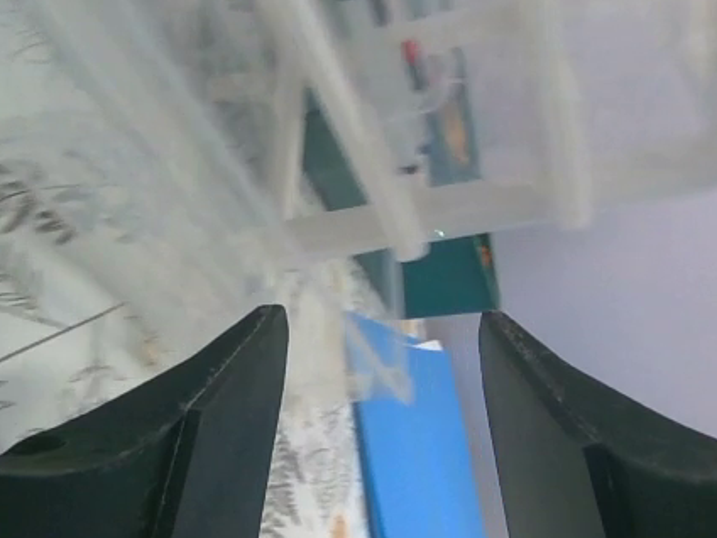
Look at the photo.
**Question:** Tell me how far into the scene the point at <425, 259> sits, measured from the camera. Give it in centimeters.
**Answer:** 45.0 centimeters.

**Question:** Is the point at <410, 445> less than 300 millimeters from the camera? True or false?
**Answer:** False.

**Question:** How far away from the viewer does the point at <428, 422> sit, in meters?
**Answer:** 0.542 meters.

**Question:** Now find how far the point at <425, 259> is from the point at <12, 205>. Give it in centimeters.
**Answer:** 31.3 centimeters.

